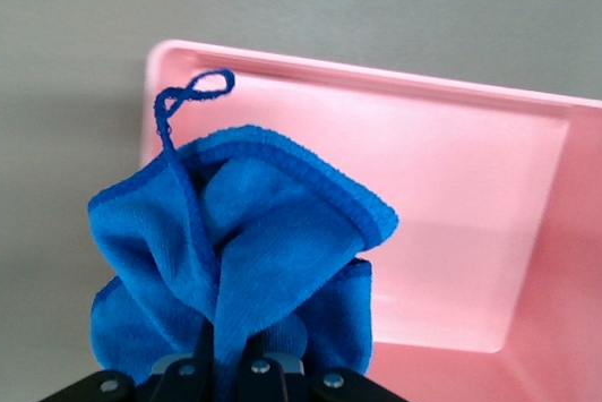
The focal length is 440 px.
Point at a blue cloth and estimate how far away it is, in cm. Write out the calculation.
Pixel: (235, 231)
Endpoints: (116, 184), (370, 355)
Size in pixels = √((370 − 116)² + (355 − 184)²) = 306 px
Real size ≈ 10.5 cm
Distance from the camera = focal length × real size ÷ size in pixels = 440 × 10.5 ÷ 306 = 15.1 cm
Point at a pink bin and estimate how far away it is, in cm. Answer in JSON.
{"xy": [498, 274], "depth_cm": 36.5}
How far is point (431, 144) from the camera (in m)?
0.336
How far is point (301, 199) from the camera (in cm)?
14.2
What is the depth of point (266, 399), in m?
0.098
